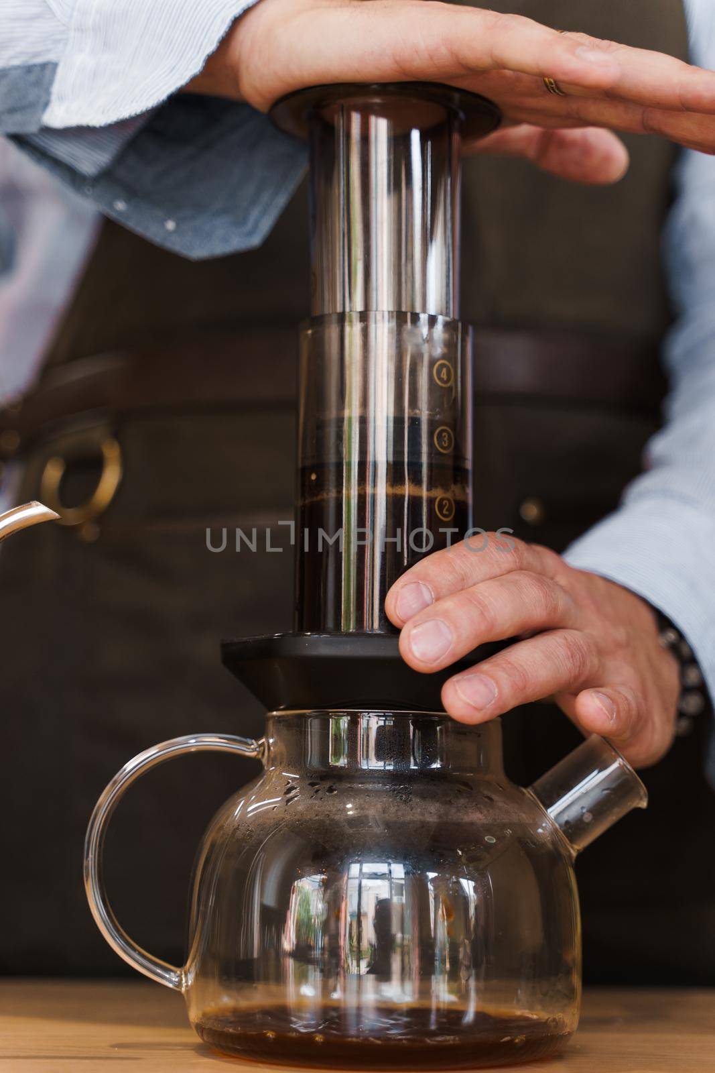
depth to the shirt cuff seen at (189, 175) (millimeters): 777
depth to the beaded bracelet (millimeters): 786
depth to the point at (407, 516) (millimeters): 641
depth to the black filter cap seen at (337, 672) (millimeters): 617
